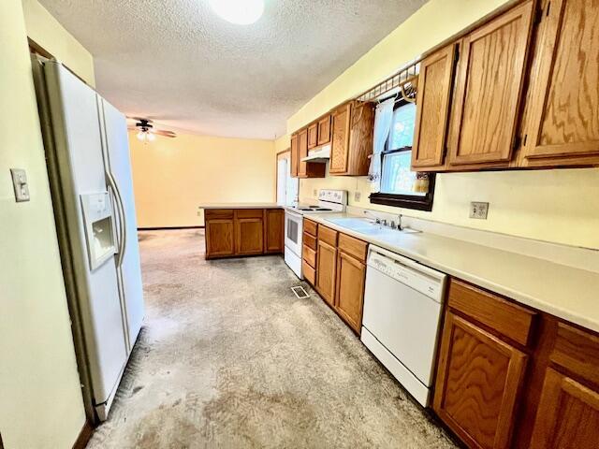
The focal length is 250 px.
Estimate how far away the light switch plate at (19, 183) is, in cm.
89.4
